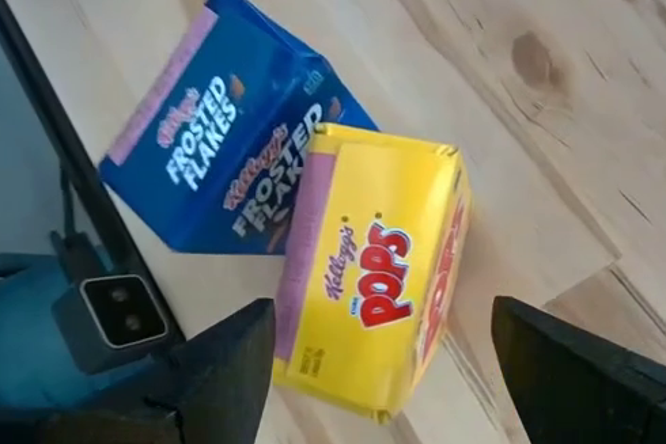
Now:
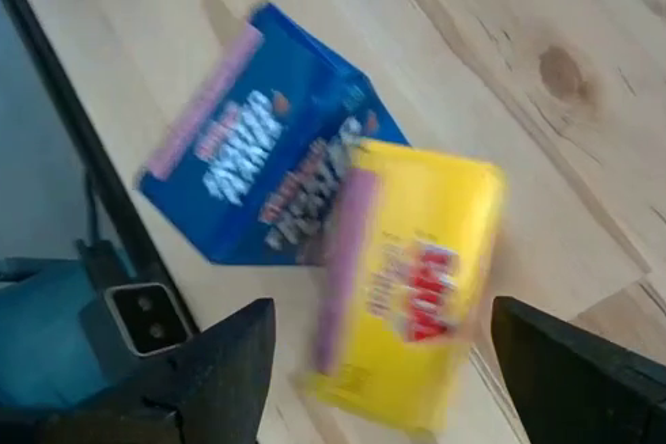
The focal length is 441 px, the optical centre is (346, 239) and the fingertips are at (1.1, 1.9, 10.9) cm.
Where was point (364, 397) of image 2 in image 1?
[325, 381]
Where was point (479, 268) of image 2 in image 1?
[437, 249]
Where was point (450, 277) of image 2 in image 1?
[407, 259]
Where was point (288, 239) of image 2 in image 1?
[255, 226]
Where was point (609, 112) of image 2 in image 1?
[579, 97]
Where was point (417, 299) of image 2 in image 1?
[376, 281]
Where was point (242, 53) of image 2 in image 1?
[200, 37]
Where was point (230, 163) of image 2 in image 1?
[190, 149]
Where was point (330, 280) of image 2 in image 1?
[289, 264]
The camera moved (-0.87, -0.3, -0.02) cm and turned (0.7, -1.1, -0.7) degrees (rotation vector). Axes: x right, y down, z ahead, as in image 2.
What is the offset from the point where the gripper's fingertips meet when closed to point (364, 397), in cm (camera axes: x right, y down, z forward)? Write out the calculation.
Same point in image 1: (325, 381)
Lens distortion: small
Without the rotation = (325, 381) rotated by (-0.7, 1.1, 0.7) degrees = (332, 387)
Shift in x = 332 - 364 = -32 px
Pixels from centre = 332 - 346 = -14 px
Depth = (focal length * move right - pixels from centre * move ahead) / shift = (441 * (-0.87) - (-14) * (-0.02)) / (-32) = (-383.67 - 0.28) / (-32) = -383.95 / (-32) = 12.0 cm
Right of the camera = (x - centre x) * depth / focal length = (364 - 346) * 12.0 / 441 = 0.5 cm
Down from the camera = (y - centre y) * depth / focal length = (397 - 239) * 12.0 / 441 = 4.3 cm
From the fingertips = (right, down, depth) - fingertips = (0.5, 4.3, 12.0) - (1.1, 1.9, 10.9) = (-0.6, 2.4, 1.1) cm
Would the fingertips close on that exact spot? no
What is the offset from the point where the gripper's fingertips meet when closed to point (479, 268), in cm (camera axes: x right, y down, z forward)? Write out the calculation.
Same point in image 1: (437, 249)
Lens distortion: small
Without the rotation = (437, 249) rotated by (-0.7, 1.1, 0.7) degrees = (446, 256)
Shift in x = 446 - 479 = -33 px
Pixels from centre = 446 - 346 = 100 px
Depth = (focal length * move right - pixels from centre * move ahead) / shift = (441 * (-0.87) - 100 * (-0.02)) / (-33) = (-383.67 - (-2)) / (-33) = -381.67 / (-33) = 11.6 cm
Right of the camera = (x - centre x) * depth / focal length = (479 - 346) * 11.6 / 441 = 3.5 cm
Down from the camera = (y - centre y) * depth / focal length = (268 - 239) * 11.6 / 441 = 0.8 cm
From the fingertips = (right, down, depth) - fingertips = (3.5, 0.8, 11.6) - (1.1, 1.9, 10.9) = (2.4, -1.1, 0.7) cm
Would the fingertips close on that exact spot? maybe
